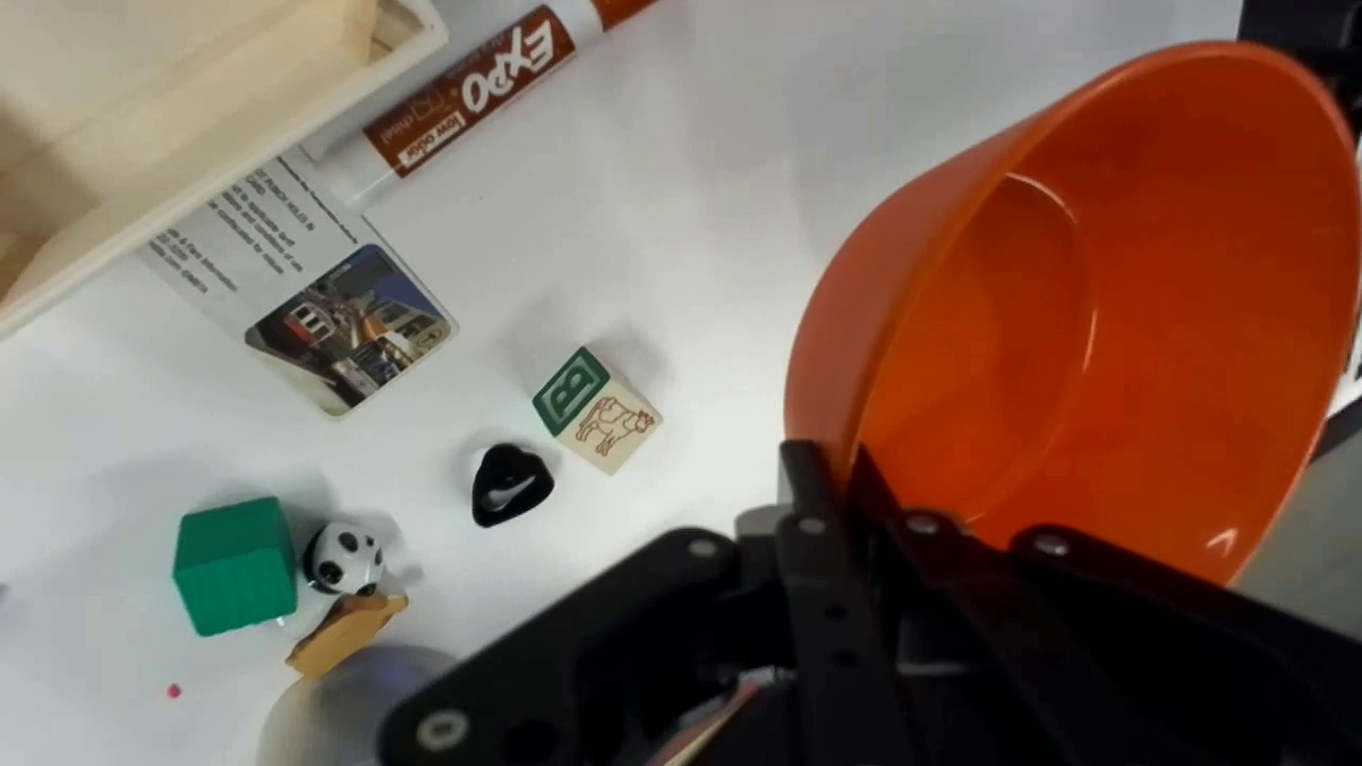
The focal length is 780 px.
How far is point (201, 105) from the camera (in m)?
0.209
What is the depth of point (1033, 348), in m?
0.221
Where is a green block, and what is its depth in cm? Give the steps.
Pixel: (234, 546)
Opposite edges: (219, 507), (248, 625)
Span in the image = √((248 - 219)² + (625 - 507)²) = 122 px
True span ≈ 4.0 cm
Depth = focal length × true span / span in the image = 780 × 4.0 / 122 = 25.6 cm
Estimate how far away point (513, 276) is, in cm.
26.8
